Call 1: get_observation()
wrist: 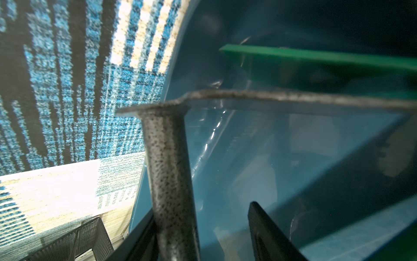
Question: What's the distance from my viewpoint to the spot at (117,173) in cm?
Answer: about 25.8 centimetres

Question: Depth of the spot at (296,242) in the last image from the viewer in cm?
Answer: about 13.1 centimetres

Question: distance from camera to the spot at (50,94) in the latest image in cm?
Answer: about 11.8 centimetres

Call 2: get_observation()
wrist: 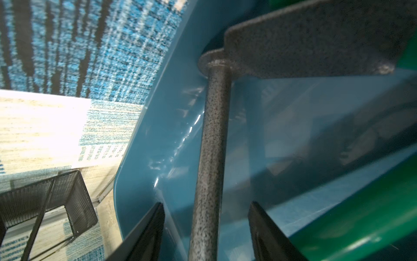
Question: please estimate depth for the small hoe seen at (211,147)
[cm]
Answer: about 11.5 centimetres

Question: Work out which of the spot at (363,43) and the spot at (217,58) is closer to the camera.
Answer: the spot at (363,43)

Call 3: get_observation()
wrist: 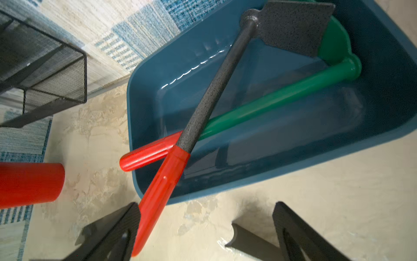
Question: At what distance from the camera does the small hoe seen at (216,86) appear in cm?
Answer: about 20.2 centimetres

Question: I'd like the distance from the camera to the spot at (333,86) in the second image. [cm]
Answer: about 11.0 centimetres

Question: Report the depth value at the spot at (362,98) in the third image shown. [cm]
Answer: about 19.0 centimetres

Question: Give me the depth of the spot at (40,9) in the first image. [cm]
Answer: about 8.4 centimetres

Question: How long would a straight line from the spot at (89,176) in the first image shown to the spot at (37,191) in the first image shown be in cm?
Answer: about 5.4 centimetres

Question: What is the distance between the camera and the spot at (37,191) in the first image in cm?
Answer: about 19.3 centimetres

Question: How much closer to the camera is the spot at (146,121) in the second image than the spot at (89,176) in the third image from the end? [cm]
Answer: 6.3 centimetres

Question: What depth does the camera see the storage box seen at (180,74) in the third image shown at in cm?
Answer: about 31.8 centimetres

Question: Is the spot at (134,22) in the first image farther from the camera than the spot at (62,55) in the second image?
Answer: no

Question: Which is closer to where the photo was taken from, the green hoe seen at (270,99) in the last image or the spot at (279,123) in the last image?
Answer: the green hoe seen at (270,99) in the last image

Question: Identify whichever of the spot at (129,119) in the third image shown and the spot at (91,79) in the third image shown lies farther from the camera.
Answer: the spot at (91,79) in the third image shown

